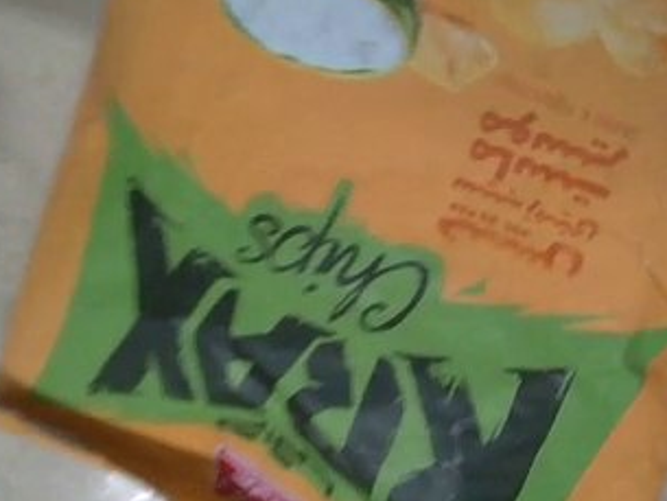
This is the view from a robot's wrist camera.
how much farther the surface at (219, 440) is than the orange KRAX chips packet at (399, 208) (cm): 3
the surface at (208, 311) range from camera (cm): 18
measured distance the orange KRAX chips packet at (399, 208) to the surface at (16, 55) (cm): 12
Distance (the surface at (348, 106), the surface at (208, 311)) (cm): 5
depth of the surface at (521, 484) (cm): 16
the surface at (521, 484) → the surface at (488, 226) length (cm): 5
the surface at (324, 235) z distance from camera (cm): 16
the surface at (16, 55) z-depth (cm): 22
